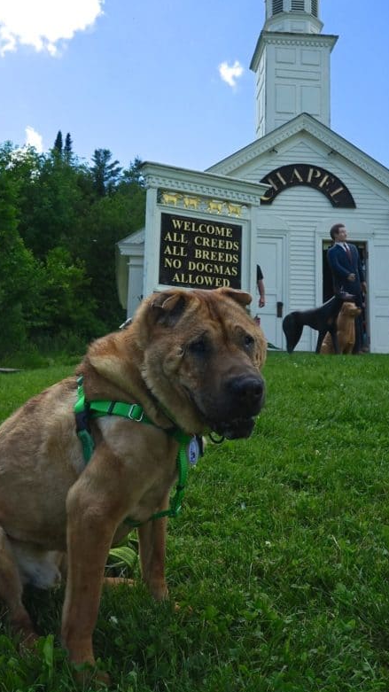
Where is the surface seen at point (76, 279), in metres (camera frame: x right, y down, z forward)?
(-6.49, -3.68, 34.32)

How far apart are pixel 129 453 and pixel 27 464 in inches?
21.5

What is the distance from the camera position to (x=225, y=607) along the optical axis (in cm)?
294

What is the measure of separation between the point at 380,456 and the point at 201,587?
2.57m

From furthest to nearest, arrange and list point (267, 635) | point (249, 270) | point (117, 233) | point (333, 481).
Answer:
point (117, 233) → point (249, 270) → point (333, 481) → point (267, 635)

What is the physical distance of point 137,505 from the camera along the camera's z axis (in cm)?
250

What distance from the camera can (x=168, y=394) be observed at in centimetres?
239

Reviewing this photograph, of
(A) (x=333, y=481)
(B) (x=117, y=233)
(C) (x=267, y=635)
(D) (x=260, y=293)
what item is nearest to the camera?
(C) (x=267, y=635)

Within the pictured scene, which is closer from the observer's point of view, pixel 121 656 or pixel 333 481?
pixel 121 656

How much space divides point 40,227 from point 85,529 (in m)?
39.3

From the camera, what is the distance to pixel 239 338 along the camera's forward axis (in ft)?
7.85

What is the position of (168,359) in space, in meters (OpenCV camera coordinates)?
(-0.10, 0.05, 2.37)

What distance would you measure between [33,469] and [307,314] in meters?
12.1

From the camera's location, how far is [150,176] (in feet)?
42.1

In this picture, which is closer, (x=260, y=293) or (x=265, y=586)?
(x=265, y=586)

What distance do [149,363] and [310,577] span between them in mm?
1532

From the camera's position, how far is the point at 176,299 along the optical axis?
2448 mm

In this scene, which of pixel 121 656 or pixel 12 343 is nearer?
pixel 121 656

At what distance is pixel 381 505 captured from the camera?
13.6ft

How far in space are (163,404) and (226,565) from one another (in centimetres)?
140

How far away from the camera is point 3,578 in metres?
2.46

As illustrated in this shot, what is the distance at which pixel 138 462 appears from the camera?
235 cm

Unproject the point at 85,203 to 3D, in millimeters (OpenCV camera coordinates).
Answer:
(-8194, -10743, 46580)
